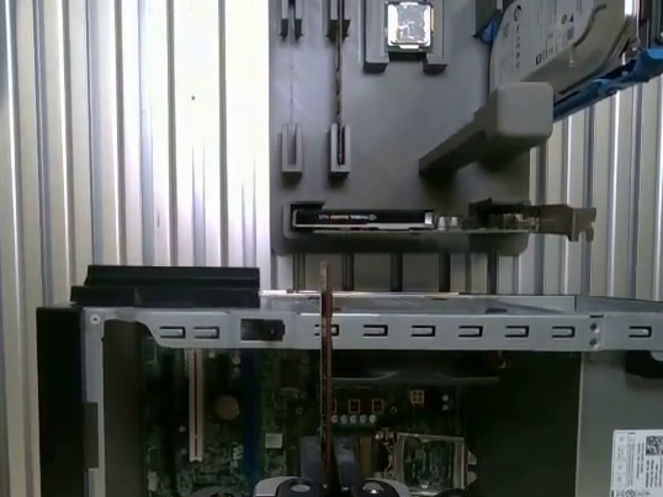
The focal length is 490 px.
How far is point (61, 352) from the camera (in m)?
0.217
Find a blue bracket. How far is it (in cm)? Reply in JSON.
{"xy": [648, 67], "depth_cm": 23.1}
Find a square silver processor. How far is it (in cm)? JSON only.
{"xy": [409, 19], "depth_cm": 36.0}
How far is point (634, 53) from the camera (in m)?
0.236
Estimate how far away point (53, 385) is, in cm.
21.8
